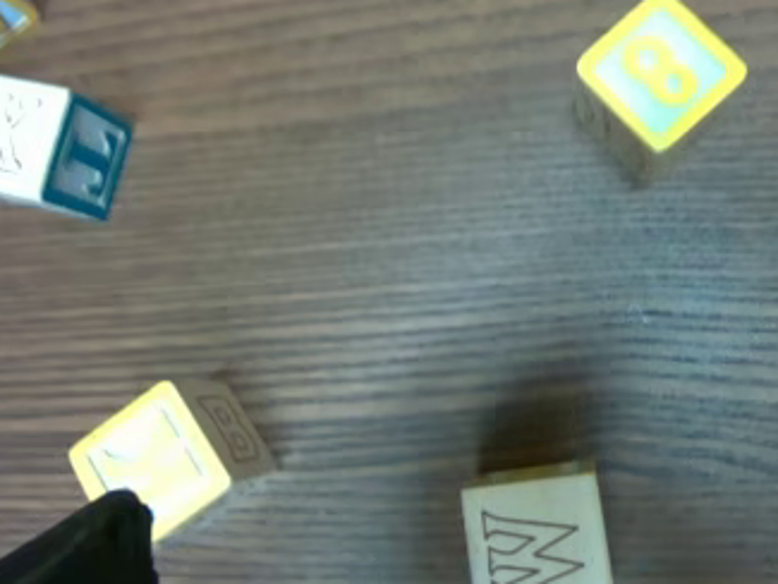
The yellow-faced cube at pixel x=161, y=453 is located 11 cm from the end effector's fingertips.
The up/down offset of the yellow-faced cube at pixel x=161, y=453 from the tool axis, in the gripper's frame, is 4 cm down.
